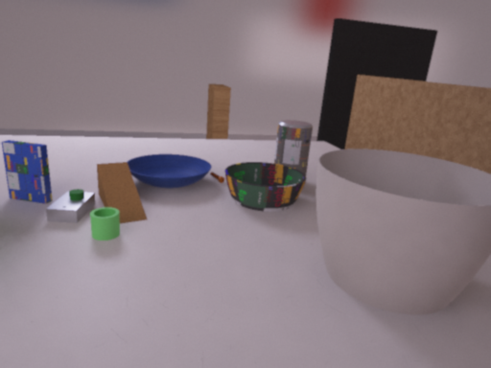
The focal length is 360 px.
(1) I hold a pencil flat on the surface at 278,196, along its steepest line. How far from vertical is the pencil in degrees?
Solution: ~17 degrees
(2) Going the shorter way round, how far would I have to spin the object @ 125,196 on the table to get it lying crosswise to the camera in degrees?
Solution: ~60 degrees
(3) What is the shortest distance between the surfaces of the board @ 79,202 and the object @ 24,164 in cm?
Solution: ~2.6 cm
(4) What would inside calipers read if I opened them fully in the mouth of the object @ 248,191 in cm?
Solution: ~13.2 cm
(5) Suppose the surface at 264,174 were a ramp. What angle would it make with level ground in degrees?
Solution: ~72 degrees
